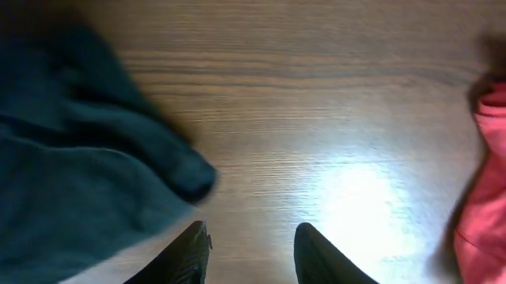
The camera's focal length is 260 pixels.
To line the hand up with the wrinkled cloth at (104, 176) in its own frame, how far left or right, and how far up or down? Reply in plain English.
Shift 5.4 in to the left and 2.2 in down.
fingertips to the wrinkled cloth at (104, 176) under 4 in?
Nope
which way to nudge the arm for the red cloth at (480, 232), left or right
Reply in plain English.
Right, judging by the image.
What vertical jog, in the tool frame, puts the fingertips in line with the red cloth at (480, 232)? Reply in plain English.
The up/down move of the end effector in its own frame that lines it up with the red cloth at (480, 232) is 4.9 in down.
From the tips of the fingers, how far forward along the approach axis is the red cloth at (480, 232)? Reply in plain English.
Around 5.1 in to go.
